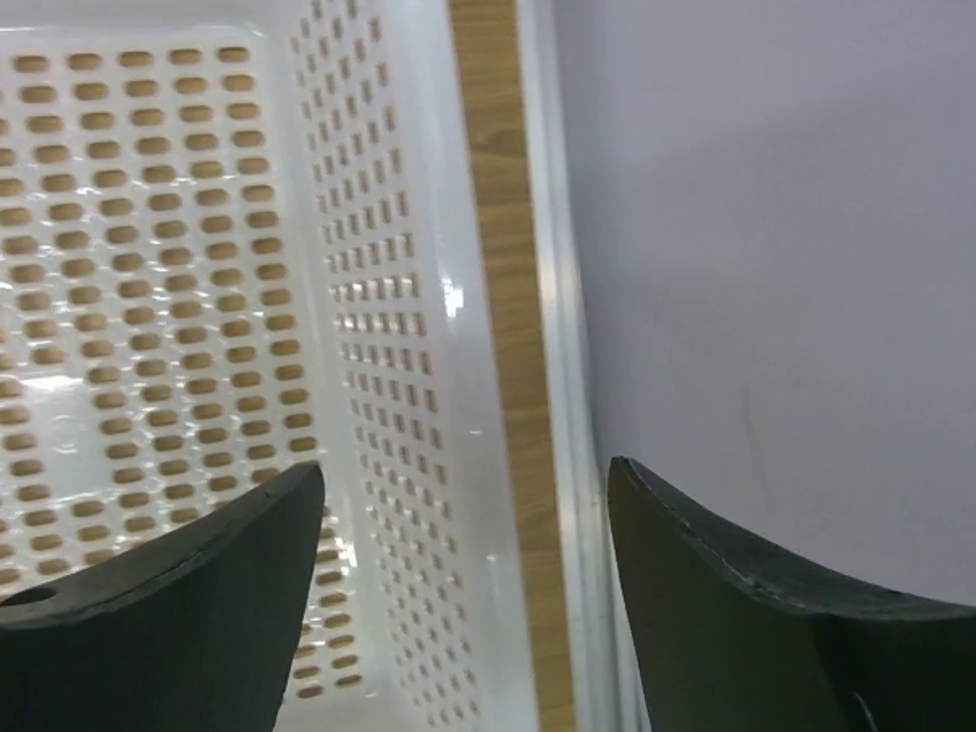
**Please estimate how far the white basket located at <227, 278> lies ahead of the gripper tips along its pointing axis. (Unit: inches) Answer in JSON.**
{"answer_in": 4.3}

**How much do the fingers need to go left or right to get in line with the white basket located at <227, 278> in inches? Answer in JSON. Positive means right.**
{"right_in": -3.7}

